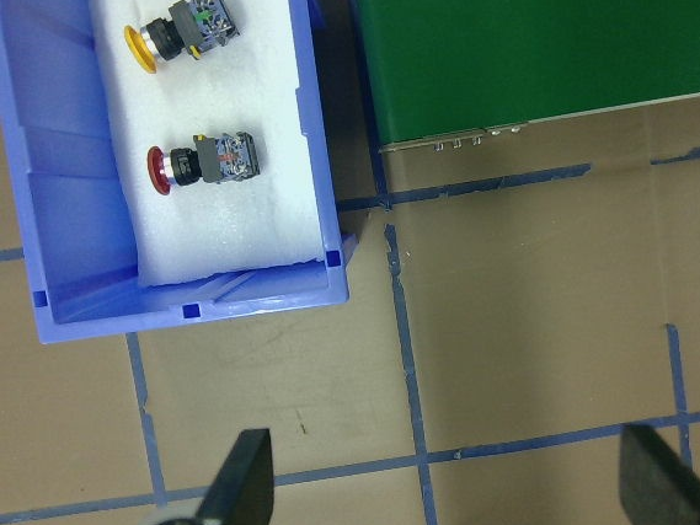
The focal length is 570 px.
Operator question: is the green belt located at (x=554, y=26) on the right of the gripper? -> yes
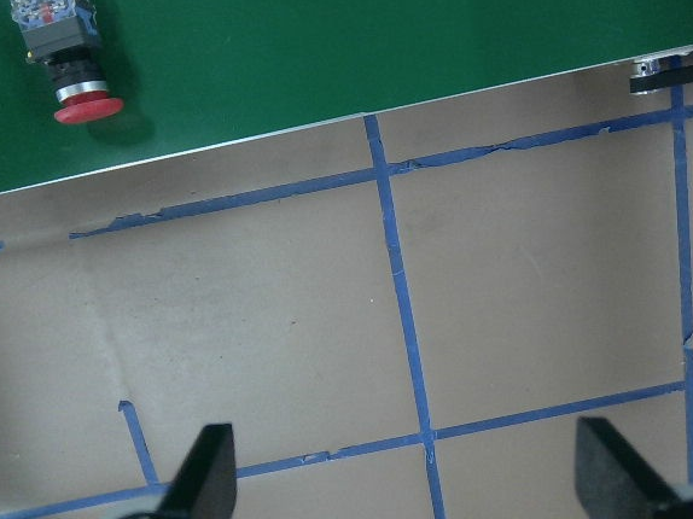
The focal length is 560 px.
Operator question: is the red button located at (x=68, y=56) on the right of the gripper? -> no
